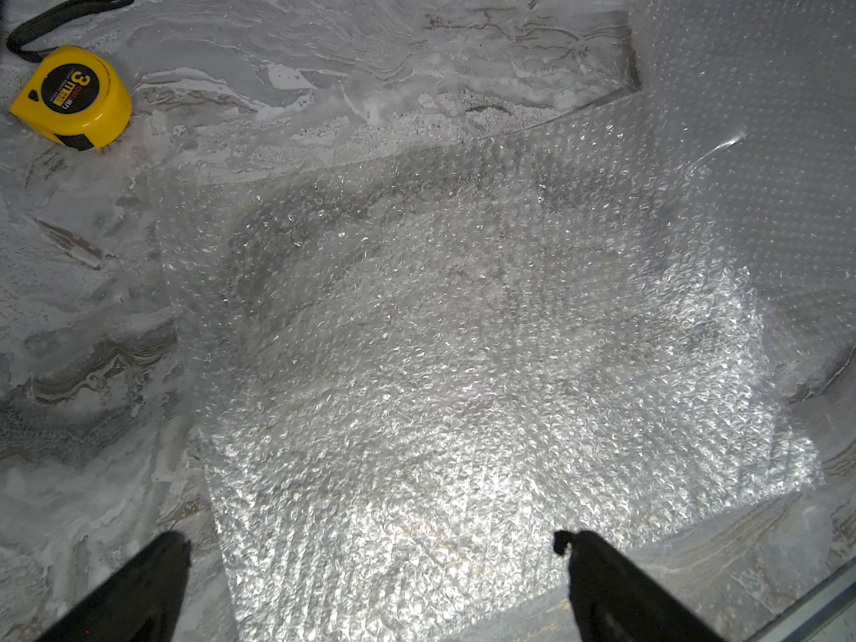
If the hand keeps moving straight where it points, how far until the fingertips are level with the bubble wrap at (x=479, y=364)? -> 18.2 cm
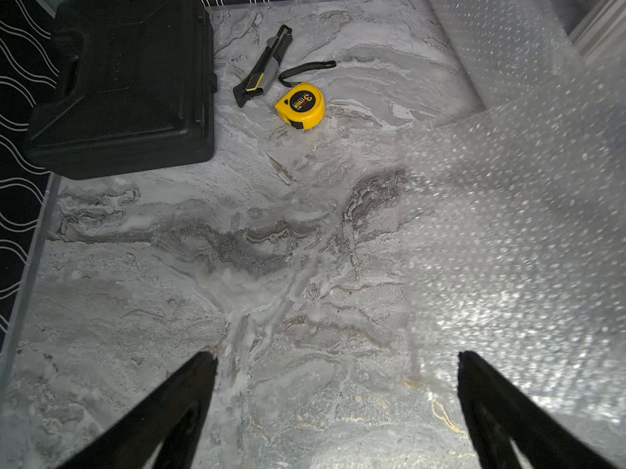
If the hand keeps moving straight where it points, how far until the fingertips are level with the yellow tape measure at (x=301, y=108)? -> 31.3 cm
